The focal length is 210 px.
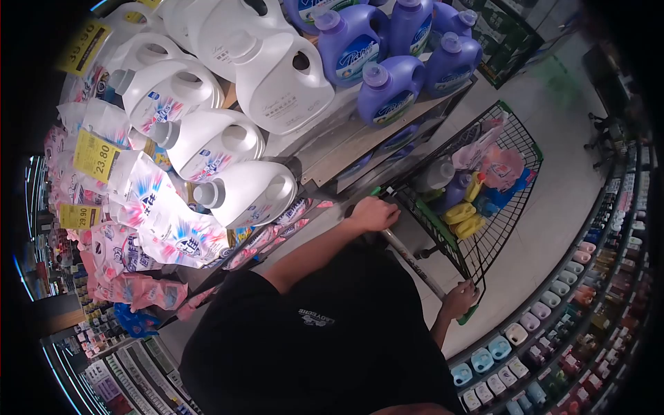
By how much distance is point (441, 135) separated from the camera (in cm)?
130.2

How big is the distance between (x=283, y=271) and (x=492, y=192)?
0.93m

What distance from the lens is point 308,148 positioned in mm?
682

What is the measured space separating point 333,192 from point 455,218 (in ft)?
1.95

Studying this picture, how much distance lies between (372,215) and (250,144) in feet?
1.26

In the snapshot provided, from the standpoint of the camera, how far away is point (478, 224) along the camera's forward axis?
80.8 centimetres

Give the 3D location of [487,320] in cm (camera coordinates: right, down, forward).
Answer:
(128.1, 86.6, 134.2)

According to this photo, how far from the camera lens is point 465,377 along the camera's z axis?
1.12 meters

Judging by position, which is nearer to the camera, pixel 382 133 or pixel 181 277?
pixel 382 133

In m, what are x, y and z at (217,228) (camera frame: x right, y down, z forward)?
(-0.351, 0.024, 0.547)

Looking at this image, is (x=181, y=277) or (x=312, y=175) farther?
(x=181, y=277)

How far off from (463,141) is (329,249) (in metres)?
0.77

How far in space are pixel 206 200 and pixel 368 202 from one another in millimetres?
391

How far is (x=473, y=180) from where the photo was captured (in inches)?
31.02

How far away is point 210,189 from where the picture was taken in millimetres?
382

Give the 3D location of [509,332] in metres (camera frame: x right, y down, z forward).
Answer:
(1.459, 0.961, 1.167)

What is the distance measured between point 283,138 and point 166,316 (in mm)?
1189

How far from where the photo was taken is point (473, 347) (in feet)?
4.43

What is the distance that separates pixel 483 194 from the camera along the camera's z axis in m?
0.81

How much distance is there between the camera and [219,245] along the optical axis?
0.58m
